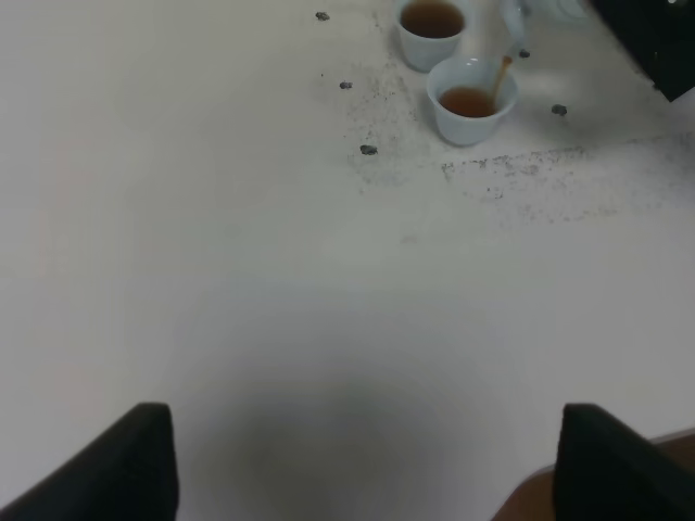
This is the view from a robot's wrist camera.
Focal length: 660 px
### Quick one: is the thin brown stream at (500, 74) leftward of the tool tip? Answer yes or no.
No.

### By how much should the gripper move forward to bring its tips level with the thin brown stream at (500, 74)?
33.4 cm in the pointing direction.

